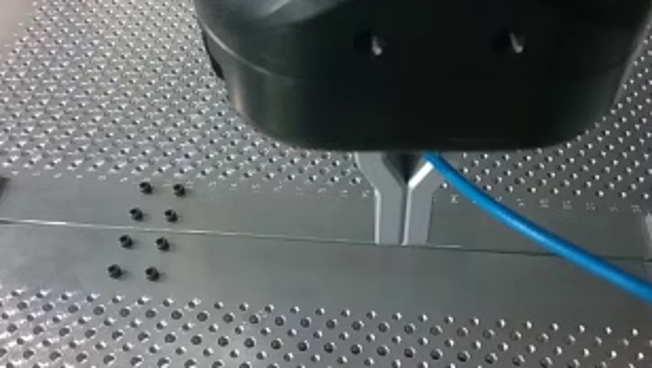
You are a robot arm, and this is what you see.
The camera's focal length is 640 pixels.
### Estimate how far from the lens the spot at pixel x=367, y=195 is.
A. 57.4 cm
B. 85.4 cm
A.

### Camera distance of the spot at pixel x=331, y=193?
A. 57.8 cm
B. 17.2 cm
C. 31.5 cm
A.

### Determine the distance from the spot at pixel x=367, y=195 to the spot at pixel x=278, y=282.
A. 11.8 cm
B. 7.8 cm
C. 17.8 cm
A.

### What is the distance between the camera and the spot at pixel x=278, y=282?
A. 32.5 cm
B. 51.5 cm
B.

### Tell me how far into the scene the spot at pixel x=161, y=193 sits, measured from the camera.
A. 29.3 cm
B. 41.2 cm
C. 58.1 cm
C.

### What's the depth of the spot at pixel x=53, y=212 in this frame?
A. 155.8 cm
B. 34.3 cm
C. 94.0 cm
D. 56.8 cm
D.

